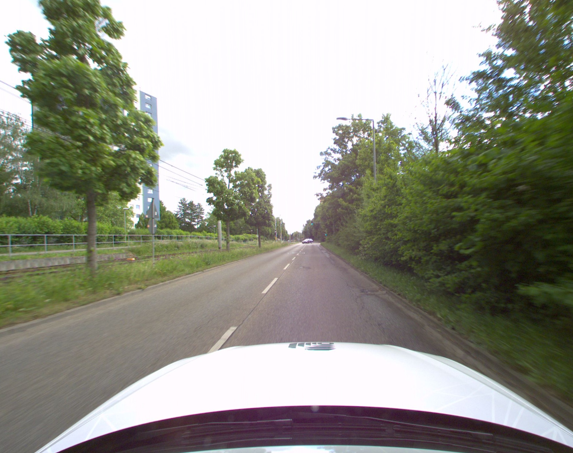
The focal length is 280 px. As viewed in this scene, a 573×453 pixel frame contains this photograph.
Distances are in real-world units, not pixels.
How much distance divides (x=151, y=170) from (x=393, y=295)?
822 cm

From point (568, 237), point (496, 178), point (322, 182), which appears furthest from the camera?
point (322, 182)

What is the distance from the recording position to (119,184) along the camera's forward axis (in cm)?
837

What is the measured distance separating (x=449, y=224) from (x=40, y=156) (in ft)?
30.8

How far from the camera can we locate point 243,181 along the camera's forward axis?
2323 centimetres

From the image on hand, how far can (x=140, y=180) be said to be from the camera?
31.0ft

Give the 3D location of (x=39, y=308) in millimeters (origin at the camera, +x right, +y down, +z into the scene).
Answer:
(-4918, 1625, 5917)

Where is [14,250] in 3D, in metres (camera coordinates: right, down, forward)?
(-17.68, 1.58, 19.61)

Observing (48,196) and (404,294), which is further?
(48,196)

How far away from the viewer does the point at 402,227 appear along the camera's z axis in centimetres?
675

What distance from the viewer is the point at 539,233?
2.76 metres

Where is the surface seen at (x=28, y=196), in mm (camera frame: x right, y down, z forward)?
(-35718, -3944, 41925)

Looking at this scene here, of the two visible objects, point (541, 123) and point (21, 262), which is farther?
point (21, 262)

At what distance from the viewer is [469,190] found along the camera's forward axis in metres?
3.79

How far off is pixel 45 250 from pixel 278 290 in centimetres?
1761

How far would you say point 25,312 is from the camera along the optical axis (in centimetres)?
575

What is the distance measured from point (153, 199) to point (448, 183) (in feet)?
33.9

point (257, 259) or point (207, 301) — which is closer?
point (207, 301)

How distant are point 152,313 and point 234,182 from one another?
1691 centimetres

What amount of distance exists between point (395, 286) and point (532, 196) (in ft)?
14.8

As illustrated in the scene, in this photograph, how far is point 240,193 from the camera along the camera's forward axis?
21.3 meters

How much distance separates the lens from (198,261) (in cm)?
1418

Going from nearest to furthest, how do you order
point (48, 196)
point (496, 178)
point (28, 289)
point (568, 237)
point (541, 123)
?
1. point (541, 123)
2. point (568, 237)
3. point (496, 178)
4. point (28, 289)
5. point (48, 196)
